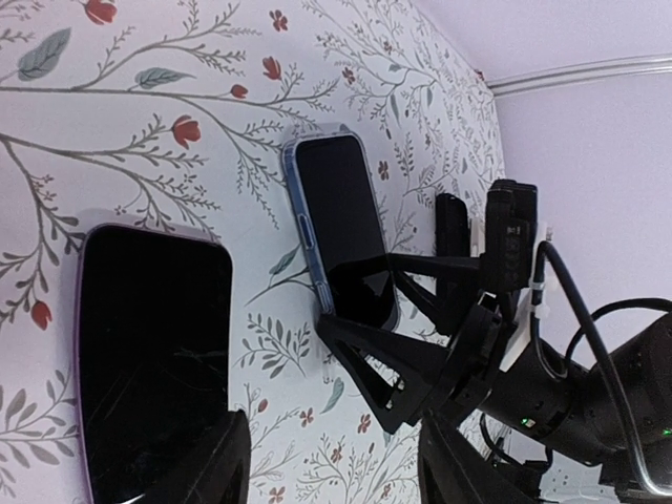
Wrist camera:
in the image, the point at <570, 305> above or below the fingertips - above
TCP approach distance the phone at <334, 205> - 15.0 cm
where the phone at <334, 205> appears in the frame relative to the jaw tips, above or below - above
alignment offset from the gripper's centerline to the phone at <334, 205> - right 0.0 cm; up 1.5 cm
